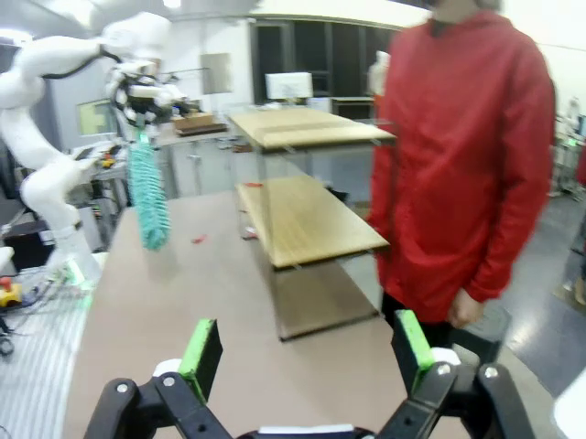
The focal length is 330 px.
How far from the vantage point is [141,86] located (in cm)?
70.3

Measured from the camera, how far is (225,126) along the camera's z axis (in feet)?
7.943

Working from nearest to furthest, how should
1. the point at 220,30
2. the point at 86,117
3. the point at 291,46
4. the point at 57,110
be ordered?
1. the point at 86,117
2. the point at 57,110
3. the point at 220,30
4. the point at 291,46

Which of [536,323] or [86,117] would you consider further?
[86,117]

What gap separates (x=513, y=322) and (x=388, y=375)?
60.62 inches

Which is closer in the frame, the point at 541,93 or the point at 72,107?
the point at 541,93

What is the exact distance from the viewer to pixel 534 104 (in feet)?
1.339

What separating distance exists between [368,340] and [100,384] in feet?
1.595

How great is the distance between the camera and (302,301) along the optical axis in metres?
0.666

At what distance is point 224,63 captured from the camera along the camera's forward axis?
19.059 feet

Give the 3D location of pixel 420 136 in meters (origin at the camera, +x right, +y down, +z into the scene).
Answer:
(0.256, -0.183, 0.609)

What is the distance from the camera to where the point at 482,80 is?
46.3 cm

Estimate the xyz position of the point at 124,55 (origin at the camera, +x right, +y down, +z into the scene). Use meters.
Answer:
(-0.443, -0.455, 0.702)

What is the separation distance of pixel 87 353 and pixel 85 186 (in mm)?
2272

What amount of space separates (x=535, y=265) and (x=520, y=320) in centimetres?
69.5

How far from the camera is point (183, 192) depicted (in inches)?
151.30

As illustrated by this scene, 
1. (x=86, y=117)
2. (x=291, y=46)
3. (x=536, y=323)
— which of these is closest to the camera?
(x=536, y=323)

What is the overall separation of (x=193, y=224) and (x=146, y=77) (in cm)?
46.9

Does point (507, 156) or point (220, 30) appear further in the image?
point (220, 30)

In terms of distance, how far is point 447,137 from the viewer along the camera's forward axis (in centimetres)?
54.3

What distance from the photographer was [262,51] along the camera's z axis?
6.048 m

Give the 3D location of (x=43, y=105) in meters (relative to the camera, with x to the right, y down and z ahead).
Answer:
(-4.208, -2.071, 4.136)

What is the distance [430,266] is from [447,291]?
0.075 meters
